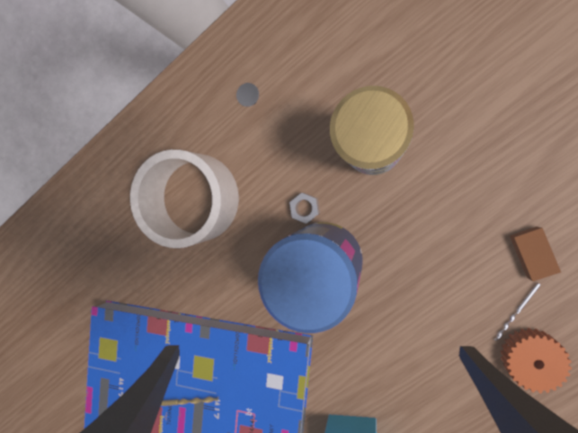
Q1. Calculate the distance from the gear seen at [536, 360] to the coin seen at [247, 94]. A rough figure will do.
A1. Approximately 37 cm

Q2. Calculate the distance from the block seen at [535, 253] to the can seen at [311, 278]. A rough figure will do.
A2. Approximately 20 cm

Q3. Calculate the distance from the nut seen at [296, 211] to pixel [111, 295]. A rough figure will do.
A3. Approximately 23 cm

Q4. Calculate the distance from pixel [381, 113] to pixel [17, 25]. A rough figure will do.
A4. Approximately 144 cm

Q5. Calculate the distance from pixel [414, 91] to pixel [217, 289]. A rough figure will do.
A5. Approximately 28 cm

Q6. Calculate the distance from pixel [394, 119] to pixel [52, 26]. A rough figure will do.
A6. Approximately 135 cm

